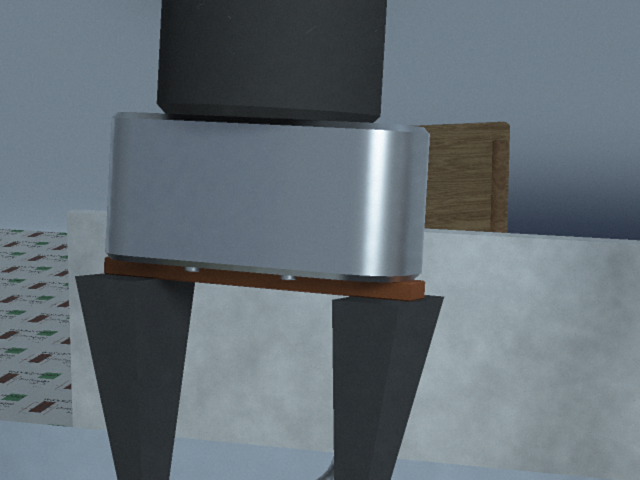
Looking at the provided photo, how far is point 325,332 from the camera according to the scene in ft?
5.387

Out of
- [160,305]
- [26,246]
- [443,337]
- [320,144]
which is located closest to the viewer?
[320,144]

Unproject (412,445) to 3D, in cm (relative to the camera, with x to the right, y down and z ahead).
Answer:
(9.9, 22.0, 163.9)

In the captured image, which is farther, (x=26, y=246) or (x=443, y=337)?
(x=26, y=246)

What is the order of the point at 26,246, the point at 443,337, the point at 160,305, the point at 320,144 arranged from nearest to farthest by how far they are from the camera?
the point at 320,144
the point at 160,305
the point at 443,337
the point at 26,246

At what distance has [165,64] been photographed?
48.7cm

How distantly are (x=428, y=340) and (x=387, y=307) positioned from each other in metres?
0.041

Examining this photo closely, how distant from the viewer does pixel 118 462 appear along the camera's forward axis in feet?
1.691

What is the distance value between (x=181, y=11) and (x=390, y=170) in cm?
8.2

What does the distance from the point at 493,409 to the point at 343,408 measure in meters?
1.148

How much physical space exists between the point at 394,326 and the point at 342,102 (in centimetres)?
7.1

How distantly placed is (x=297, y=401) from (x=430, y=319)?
3.868ft

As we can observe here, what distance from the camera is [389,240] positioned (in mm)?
473

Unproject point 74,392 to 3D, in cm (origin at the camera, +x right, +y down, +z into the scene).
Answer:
(-27.8, 17.3, 173.9)

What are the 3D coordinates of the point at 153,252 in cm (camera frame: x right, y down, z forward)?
(-5.4, 0.4, 49.7)

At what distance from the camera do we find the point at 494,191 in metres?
2.695

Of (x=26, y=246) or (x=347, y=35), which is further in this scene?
(x=26, y=246)

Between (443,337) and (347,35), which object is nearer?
(347,35)

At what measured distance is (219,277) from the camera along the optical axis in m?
0.504

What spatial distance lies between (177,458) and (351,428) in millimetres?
939

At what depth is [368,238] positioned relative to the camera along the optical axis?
0.471 metres

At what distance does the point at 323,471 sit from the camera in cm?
136.4

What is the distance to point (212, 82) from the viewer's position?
0.470m
